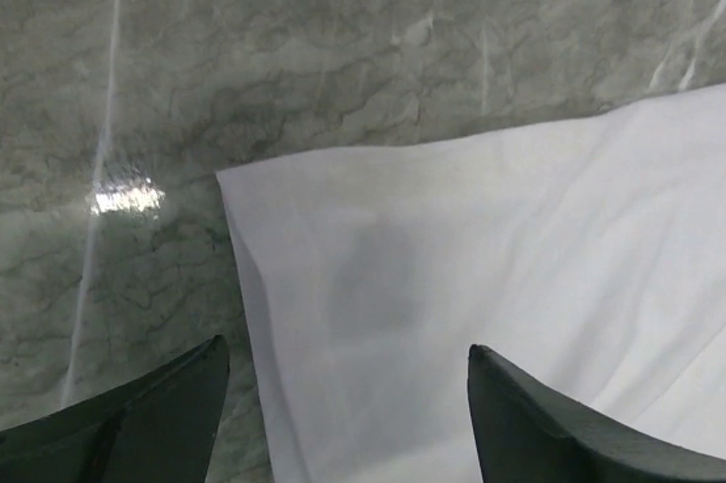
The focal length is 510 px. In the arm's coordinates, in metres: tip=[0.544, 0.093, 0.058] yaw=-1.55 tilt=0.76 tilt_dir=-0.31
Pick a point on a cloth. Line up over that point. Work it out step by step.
Cloth: pixel (608, 250)
Spot straight below the gripper: (318, 324)
Gap right in the image ≈ 0.127 m
Gap up in the image ≈ 0.024 m
Image right, in the arm's axes = (cos(yaw), sin(yaw)) = (cos(-1.55), sin(-1.55)) = (0.021, -1.000)
Image up, in the arm's axes = (-sin(yaw), cos(yaw)) = (1.000, 0.021)
Move = gap right × image right + gap up × image up = 0.127 × (0.021, -1.000) + 0.024 × (1.000, 0.021) = (0.027, -0.126) m
Goal = tip + move = (0.544, 0.093) + (0.027, -0.126) = (0.571, -0.033) m
Distance to move = √(0.027² + (-0.126)²) = 0.129 m
Lined up to begin with (within 0.02 m)? 0.129 ≥ 0.02, so no
